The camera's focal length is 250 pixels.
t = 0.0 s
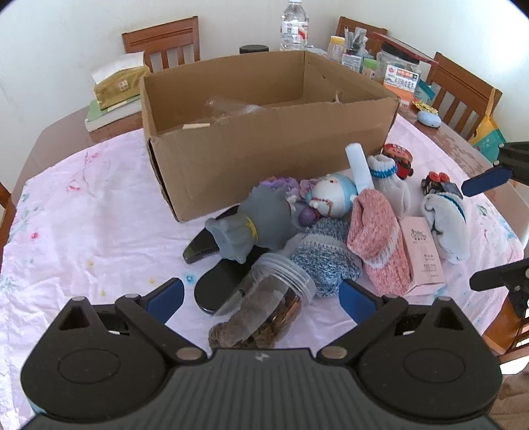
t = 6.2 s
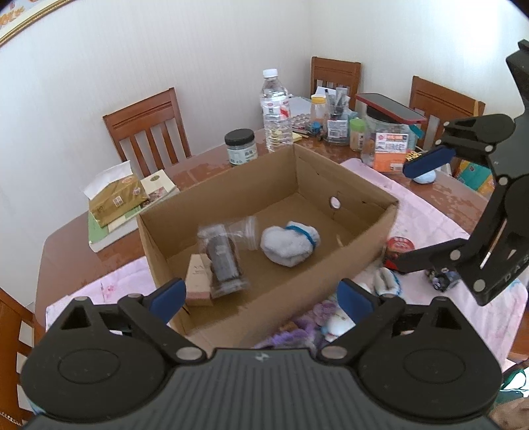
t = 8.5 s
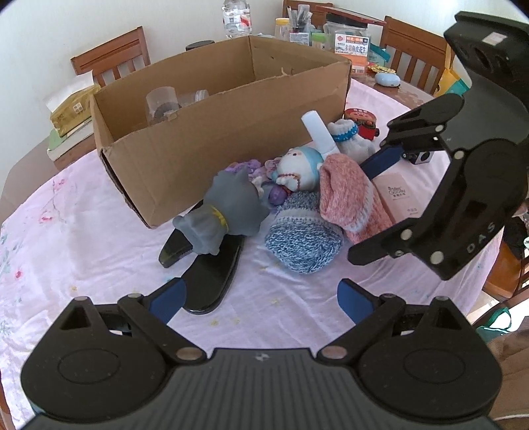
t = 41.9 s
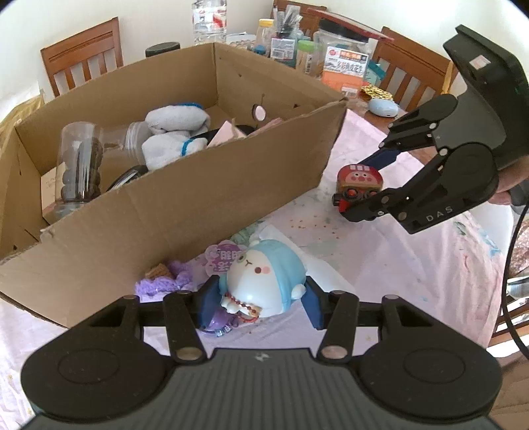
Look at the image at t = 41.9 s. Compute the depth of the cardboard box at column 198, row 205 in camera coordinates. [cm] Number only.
14.9

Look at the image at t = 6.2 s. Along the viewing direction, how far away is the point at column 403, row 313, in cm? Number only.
8.1

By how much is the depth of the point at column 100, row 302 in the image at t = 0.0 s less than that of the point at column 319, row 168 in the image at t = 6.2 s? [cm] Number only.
19.5

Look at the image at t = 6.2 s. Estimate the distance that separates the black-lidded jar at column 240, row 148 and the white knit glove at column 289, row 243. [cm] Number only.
30.7

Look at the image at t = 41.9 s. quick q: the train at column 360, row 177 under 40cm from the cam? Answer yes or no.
yes

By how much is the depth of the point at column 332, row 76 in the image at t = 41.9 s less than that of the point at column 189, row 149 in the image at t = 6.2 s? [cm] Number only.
96.0

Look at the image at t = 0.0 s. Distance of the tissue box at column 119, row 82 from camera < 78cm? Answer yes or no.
yes

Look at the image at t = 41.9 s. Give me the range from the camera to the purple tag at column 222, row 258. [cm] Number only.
19.9

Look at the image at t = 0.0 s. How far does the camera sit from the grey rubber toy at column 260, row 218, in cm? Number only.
19.6

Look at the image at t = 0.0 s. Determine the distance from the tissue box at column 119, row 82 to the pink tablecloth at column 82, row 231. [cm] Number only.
35.2

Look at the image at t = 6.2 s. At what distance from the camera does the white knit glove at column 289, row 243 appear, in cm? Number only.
33.0

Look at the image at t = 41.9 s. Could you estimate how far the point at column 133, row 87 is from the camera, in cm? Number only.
24.0

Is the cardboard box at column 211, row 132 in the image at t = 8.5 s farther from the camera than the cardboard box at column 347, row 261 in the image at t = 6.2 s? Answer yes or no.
no

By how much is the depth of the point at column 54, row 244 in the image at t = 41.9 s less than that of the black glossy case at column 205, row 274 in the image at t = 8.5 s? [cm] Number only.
10.3

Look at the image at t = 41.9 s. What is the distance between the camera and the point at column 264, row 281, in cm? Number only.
12.5

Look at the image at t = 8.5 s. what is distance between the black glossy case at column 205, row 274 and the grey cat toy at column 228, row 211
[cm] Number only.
5.5

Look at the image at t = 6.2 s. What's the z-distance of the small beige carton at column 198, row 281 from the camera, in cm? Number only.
32.8

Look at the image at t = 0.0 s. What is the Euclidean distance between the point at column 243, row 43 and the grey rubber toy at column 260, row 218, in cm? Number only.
136.2

